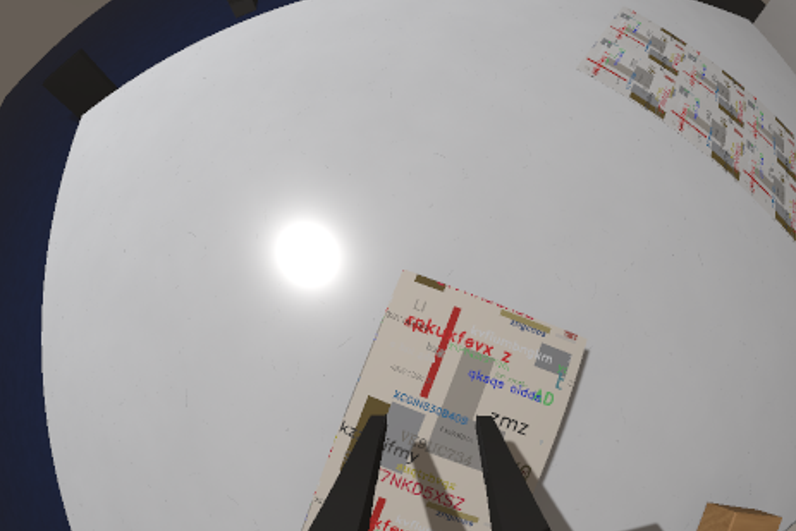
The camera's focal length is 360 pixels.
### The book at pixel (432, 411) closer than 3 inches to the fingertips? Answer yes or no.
yes

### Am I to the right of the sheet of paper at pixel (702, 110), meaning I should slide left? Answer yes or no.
no

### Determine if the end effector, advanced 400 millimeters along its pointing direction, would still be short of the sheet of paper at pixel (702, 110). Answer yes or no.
no

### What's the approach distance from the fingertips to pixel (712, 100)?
19.7 centimeters

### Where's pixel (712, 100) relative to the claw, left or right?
right

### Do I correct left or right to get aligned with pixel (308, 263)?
left

